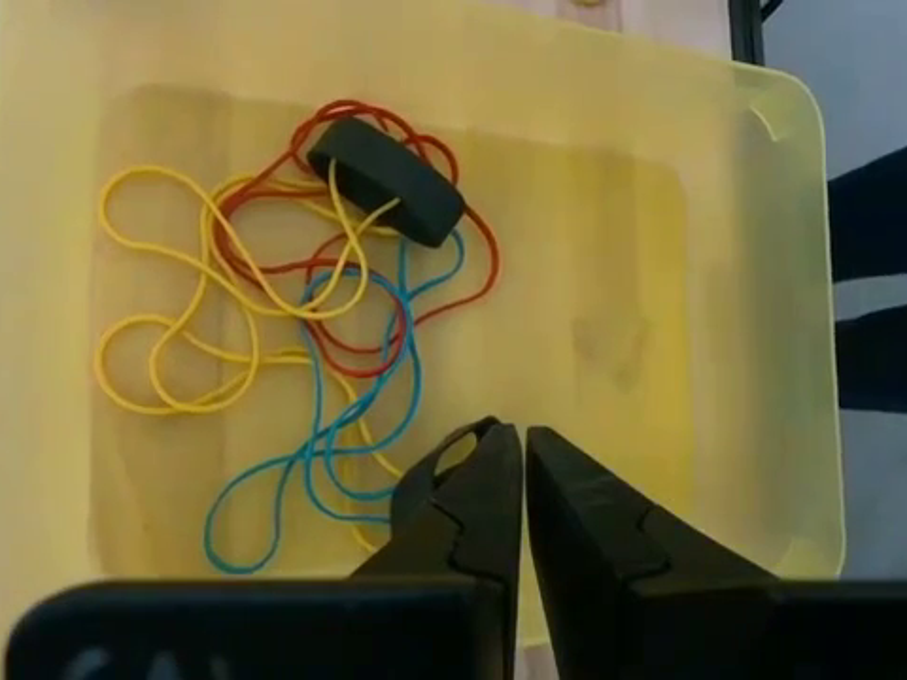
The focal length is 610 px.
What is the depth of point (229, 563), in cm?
20.5
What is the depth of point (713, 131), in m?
0.29
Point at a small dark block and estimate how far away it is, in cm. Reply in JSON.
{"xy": [384, 178], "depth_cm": 20.9}
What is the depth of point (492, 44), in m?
0.26
